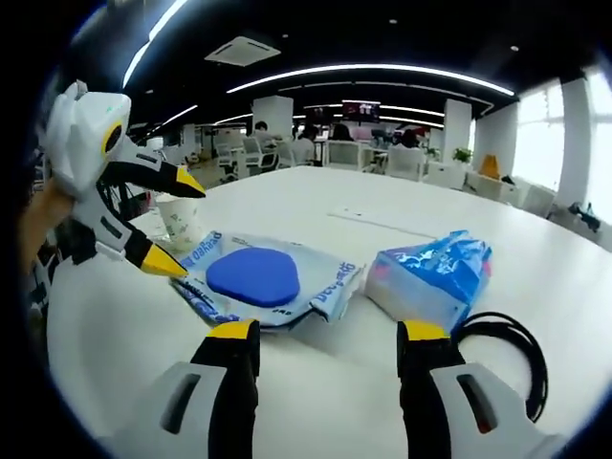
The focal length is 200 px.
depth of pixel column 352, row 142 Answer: 2.41 m
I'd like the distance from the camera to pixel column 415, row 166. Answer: 2.46 m
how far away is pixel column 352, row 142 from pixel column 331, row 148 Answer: 0.31 m
